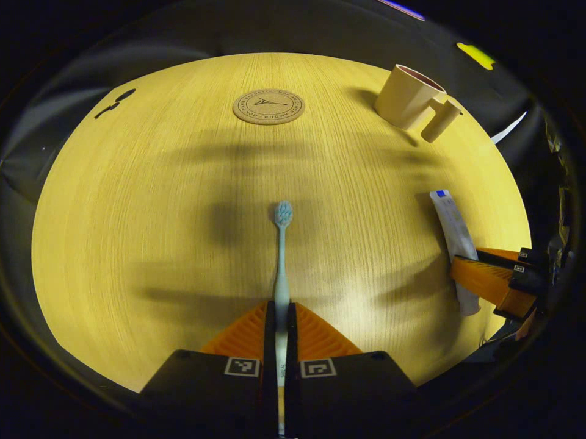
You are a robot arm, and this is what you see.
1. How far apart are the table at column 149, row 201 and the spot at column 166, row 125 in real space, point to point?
around 0.124 m
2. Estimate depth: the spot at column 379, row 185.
around 0.180 m
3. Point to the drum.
drum not found
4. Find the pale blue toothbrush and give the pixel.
column 281, row 262
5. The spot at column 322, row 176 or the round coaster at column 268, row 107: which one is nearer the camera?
the spot at column 322, row 176
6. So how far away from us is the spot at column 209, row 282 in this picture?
around 0.137 m
